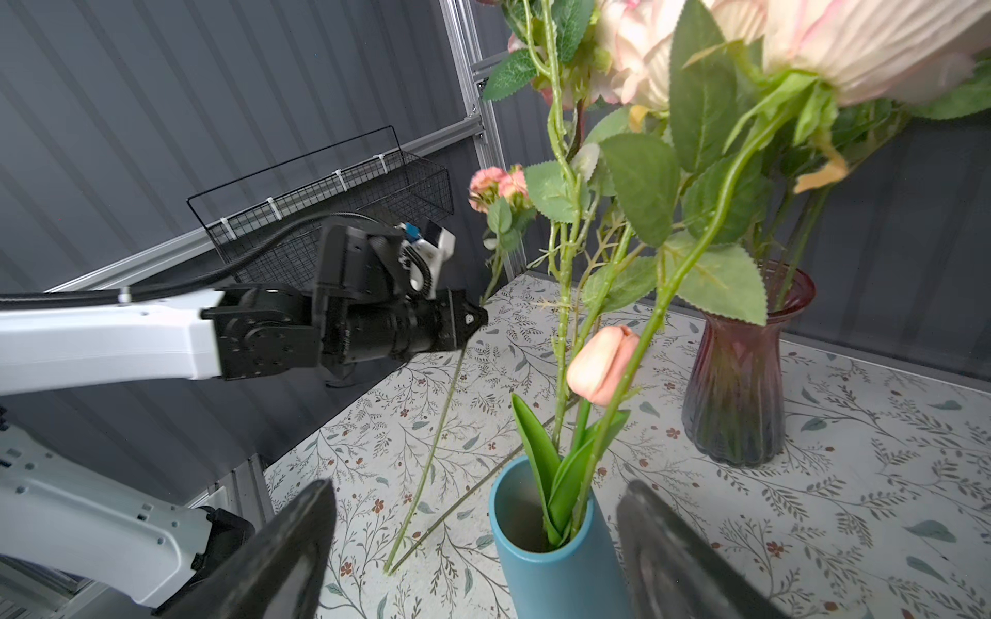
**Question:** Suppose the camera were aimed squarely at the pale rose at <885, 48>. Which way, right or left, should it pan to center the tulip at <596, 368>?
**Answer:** left

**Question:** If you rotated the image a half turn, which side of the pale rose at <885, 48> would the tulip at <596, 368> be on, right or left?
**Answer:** right

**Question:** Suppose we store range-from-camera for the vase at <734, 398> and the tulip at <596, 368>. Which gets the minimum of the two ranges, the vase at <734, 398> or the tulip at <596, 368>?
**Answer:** the tulip

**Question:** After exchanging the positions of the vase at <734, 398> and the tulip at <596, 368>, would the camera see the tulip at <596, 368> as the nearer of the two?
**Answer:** no

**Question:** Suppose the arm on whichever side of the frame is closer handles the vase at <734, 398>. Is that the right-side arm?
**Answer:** yes

